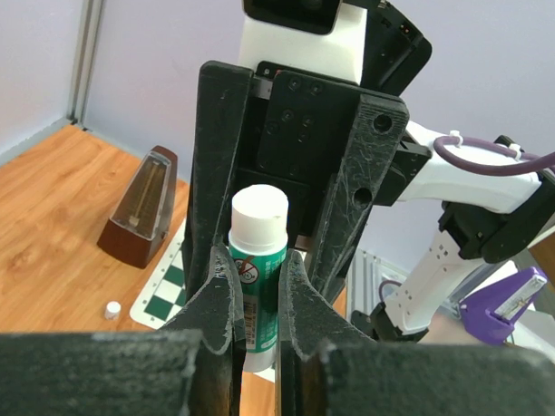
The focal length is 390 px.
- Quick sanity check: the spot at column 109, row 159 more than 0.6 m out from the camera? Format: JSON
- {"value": true}
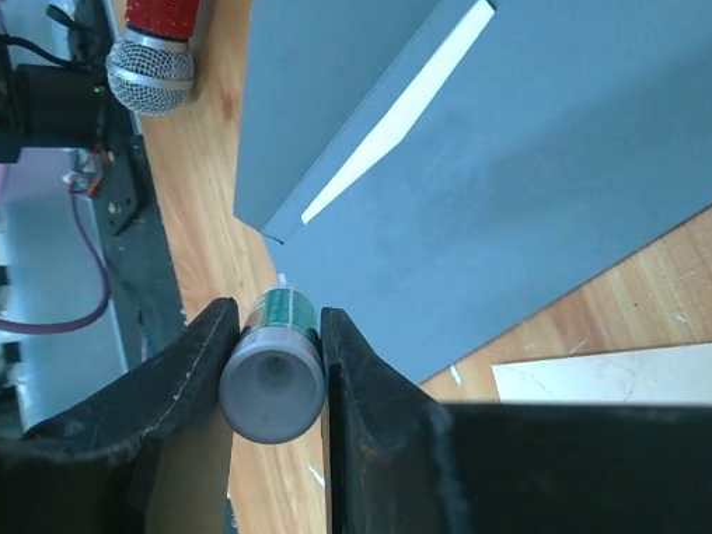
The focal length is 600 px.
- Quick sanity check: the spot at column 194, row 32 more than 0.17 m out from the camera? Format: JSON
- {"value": true}
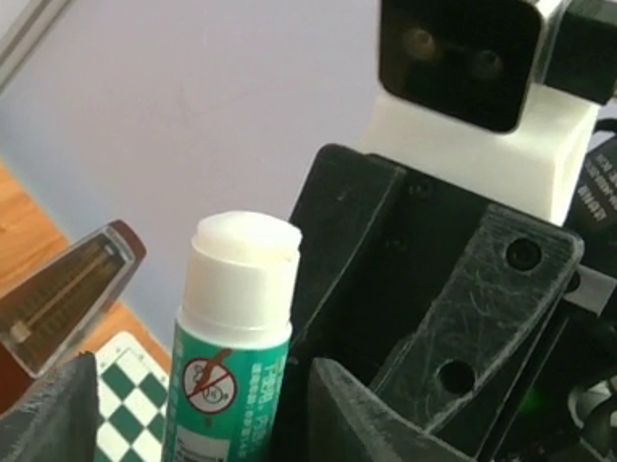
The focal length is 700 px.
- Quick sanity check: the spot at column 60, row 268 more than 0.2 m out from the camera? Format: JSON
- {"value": true}
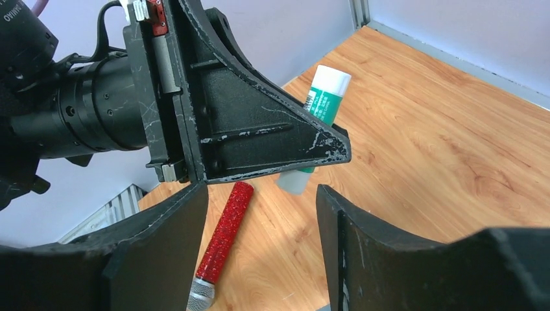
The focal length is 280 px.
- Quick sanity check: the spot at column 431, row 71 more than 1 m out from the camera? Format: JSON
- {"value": false}
